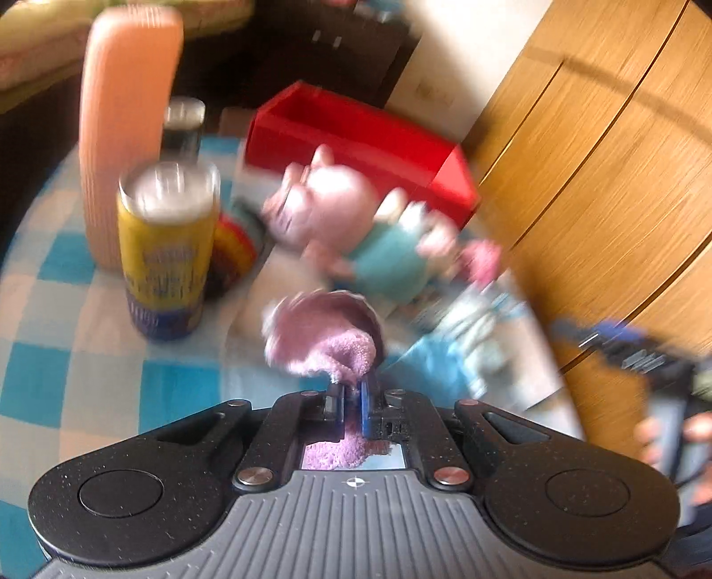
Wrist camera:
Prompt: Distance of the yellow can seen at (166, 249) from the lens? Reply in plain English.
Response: Approximately 131 millimetres.

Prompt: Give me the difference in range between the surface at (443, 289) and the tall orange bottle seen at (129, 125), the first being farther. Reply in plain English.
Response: 215 millimetres behind.

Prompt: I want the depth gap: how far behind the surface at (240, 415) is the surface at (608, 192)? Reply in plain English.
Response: By about 440 millimetres.

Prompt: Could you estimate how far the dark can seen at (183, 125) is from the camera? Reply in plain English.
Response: 207 millimetres, roughly.

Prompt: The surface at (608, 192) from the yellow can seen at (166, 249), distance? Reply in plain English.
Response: About 761 millimetres apart.

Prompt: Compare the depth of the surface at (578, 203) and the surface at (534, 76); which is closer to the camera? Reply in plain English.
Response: Closer: the surface at (578, 203)

